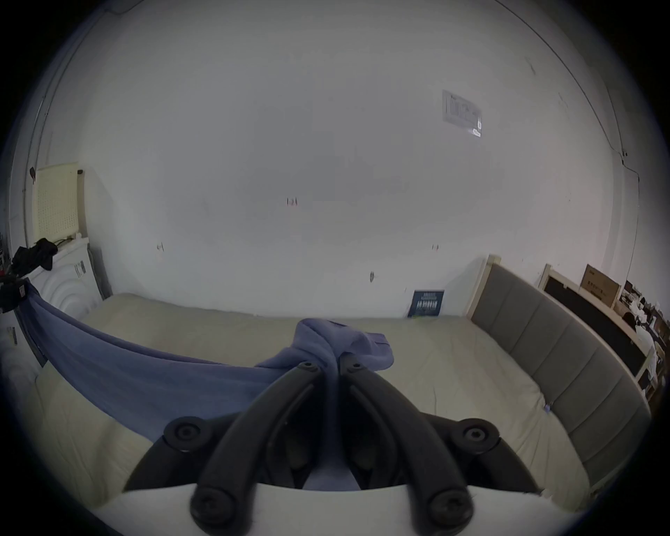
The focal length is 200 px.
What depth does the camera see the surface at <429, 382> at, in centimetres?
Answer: 49.9
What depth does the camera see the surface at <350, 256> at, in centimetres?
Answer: 74.9
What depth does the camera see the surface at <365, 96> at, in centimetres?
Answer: 53.4
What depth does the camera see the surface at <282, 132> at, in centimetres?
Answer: 56.4
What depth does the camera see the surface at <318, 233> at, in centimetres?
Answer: 70.7
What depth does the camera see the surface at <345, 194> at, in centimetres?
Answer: 66.6
